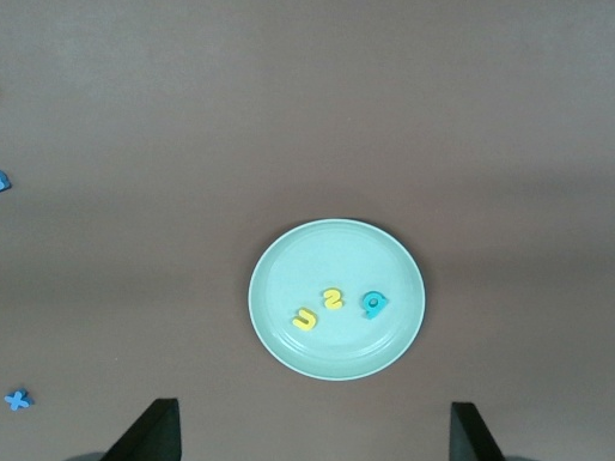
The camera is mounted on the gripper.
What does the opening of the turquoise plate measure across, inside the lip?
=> 18.7 centimeters
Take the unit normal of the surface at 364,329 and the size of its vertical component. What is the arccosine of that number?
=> 5 degrees
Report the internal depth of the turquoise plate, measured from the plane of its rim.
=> 1.9 centimeters
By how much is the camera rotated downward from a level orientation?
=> 73 degrees
